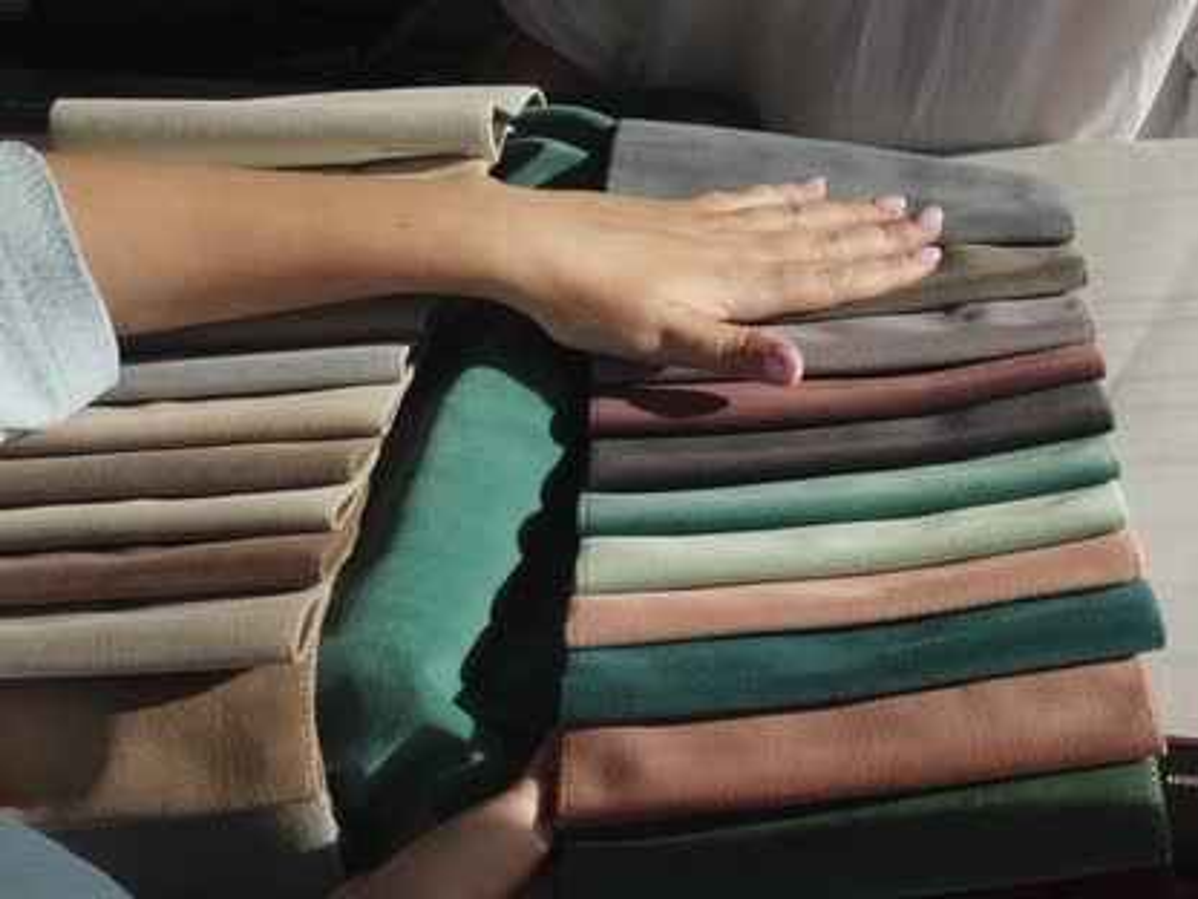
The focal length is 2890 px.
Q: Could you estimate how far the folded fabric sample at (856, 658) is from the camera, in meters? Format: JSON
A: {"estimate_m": 1.16}
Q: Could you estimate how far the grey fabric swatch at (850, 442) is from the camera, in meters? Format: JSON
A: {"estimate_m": 1.25}
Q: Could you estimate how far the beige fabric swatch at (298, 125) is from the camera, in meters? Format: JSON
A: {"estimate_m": 1.33}
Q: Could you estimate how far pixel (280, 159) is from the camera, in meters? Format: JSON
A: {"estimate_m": 1.34}
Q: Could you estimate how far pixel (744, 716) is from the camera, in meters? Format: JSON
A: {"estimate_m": 1.15}
